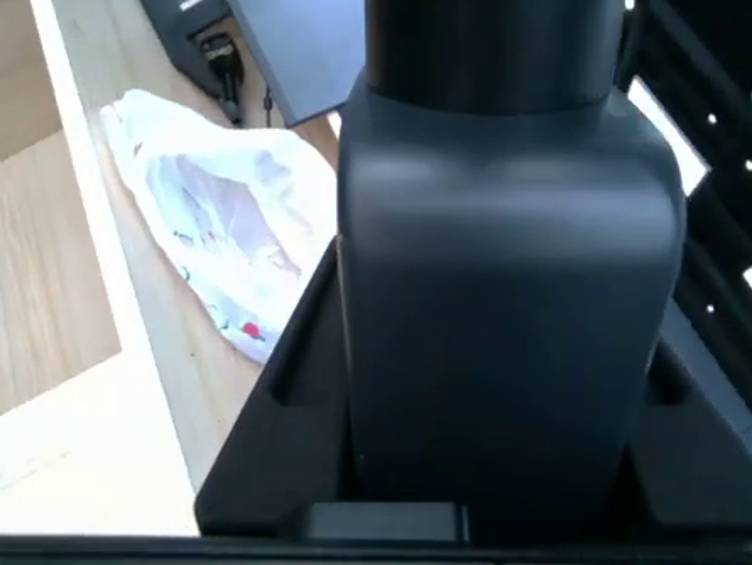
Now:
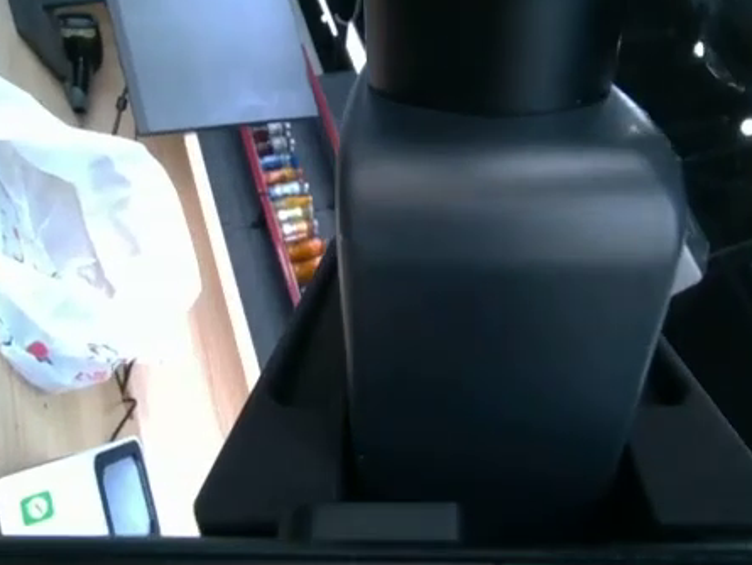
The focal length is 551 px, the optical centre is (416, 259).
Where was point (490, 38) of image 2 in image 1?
on the gripper
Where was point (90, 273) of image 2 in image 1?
[278, 259]
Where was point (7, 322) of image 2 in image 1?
[220, 308]
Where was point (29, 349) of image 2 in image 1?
[244, 329]
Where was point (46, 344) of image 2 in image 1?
[255, 323]
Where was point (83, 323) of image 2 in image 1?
[279, 301]
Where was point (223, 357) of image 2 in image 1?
hidden
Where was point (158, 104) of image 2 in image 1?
[297, 93]
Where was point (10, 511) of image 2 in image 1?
hidden
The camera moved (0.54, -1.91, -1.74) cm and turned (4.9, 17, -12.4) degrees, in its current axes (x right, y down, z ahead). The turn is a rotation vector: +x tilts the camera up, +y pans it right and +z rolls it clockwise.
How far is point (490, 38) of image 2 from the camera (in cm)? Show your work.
Match in image 1: it moves with the camera, so can't triangulate
Estimated depth ≈ 5.8 cm
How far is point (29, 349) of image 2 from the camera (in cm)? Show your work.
Match in image 1: (244, 329)
Lens distortion: small
Corrected for the turn = (244, 329) rotated by (-4.9, -17, 12.4) degrees = (17, 327)
Disparity in y = 327 - 349 = -22 px
Pixels from centre = 327 - 259 = 68 px
Depth = (focal length · move down - pixels from centre · move ahead) / disparity = (551 · (-1.91) - 68 · (-1.74)) / (-22) = (-1052.41 - (-118.32)) / (-22) = -934.09 / (-22) = 42.5 cm
